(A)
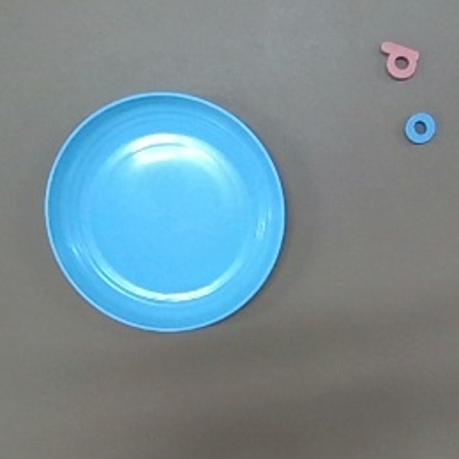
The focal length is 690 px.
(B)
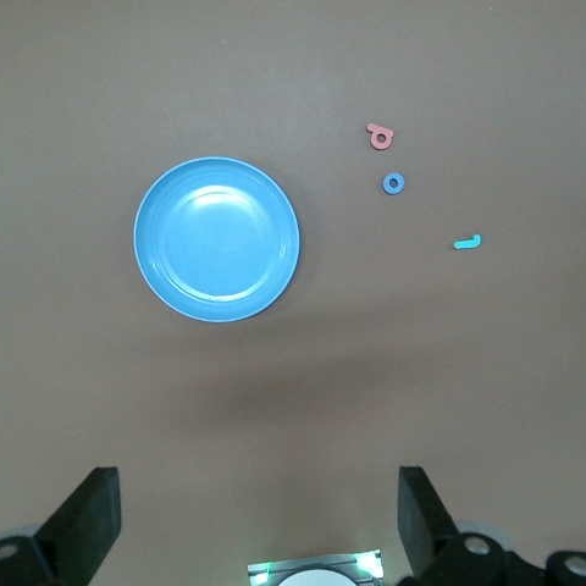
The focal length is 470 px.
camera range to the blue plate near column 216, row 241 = 582 millimetres
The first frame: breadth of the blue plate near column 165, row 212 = 199 millimetres
